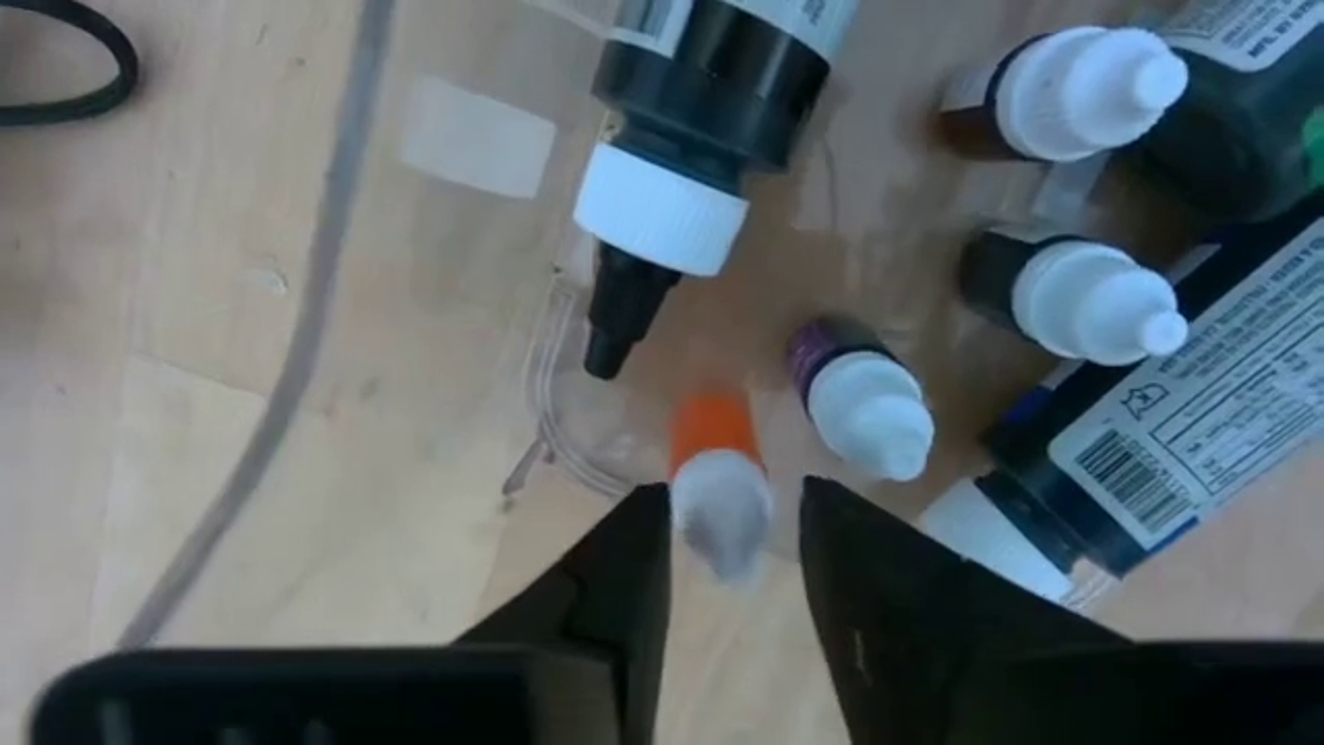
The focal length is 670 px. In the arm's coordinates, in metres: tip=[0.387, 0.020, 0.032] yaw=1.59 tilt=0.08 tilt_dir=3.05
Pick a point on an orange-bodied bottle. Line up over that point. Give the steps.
Orange-bodied bottle: pixel (718, 474)
Going straight down, the gripper lands at: (729, 495)
Offset right in the image ≈ -0.002 m
Offset up in the image ≈ 0.003 m
Image right, in the arm's axes = (cos(yaw), sin(yaw)) = (cos(1.59), sin(1.59)) = (-0.019, 1.000)
Image up, in the arm's axes = (-sin(yaw), cos(yaw)) = (-1.000, -0.019)
Move = offset right × image right + offset up × image up = -0.002 × (-0.019, 1.000) + 0.003 × (-1.000, -0.019) = (-0.003, -0.002) m
New position = tip + move = (0.387, 0.020) + (-0.003, -0.002) = (0.384, 0.018) m
Distance to move = √((-0.003)² + (-0.002)²) = 0.004 m
Lined up before moving (within 0.02 m)? 0.004 < 0.02, so yes
